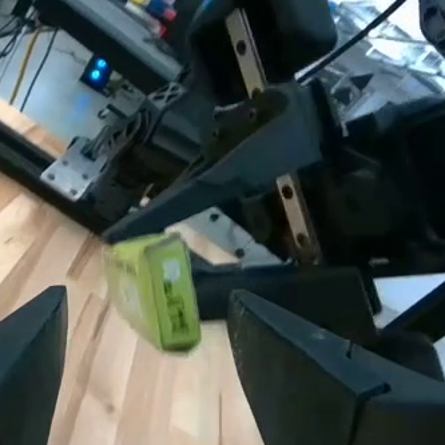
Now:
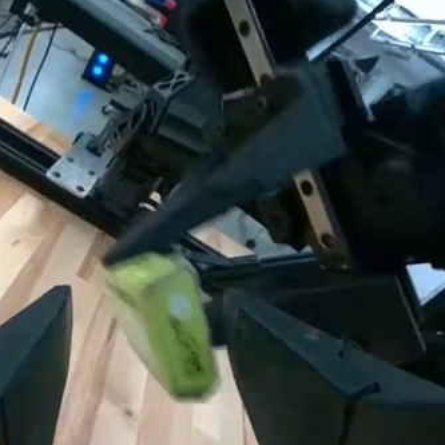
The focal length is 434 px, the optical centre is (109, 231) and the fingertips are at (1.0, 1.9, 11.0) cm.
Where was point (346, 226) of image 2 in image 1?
[318, 225]
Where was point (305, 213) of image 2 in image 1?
[284, 215]
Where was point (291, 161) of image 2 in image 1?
[275, 163]
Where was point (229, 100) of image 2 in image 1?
[222, 112]
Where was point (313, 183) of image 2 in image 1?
[292, 188]
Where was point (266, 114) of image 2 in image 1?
[255, 122]
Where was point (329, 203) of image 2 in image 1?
[305, 206]
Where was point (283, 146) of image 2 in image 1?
[269, 150]
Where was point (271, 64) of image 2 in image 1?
[263, 80]
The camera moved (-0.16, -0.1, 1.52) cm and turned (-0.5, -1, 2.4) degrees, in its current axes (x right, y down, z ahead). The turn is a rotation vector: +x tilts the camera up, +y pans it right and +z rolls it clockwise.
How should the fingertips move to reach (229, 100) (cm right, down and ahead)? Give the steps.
In image 1: (222, 112)
Lens distortion: small
Without the rotation = (222, 112) rotated by (0.5, 1, -2.4) degrees = (225, 103)
Shift in x = 225 - 229 = -4 px, too small to triangulate
Estimated depth ≈ 16.7 cm
Right of the camera = (x - centre x) · depth / focal length = (229 - 109) · 16.7 / 434 = 4.6 cm
Down from the camera = (y - centre y) · depth / focal length = (100 - 231) · 16.7 / 434 = -5.0 cm
Offset = (right, down, depth) - fingertips = (4.6, -5.0, 16.7) - (1.0, 1.9, 11.0) = (3.6, -6.9, 5.7) cm
Would the fingertips close on that exact spot? no
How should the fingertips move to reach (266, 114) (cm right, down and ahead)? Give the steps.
In image 1: (255, 122)
Lens distortion: small
Without the rotation = (255, 122) rotated by (0.5, 1, -2.4) degrees = (259, 111)
Shift in x = 259 - 266 = -7 px, too small to triangulate
Estimated depth ≈ 15.2 cm
Right of the camera = (x - centre x) · depth / focal length = (266 - 109) · 15.2 / 434 = 5.5 cm
Down from the camera = (y - centre y) · depth / focal length = (114 - 231) · 15.2 / 434 = -4.1 cm
Offset = (right, down, depth) - fingertips = (5.5, -4.1, 15.2) - (1.0, 1.9, 11.0) = (4.5, -6.0, 4.2) cm
Would the fingertips close on that exact spot? no
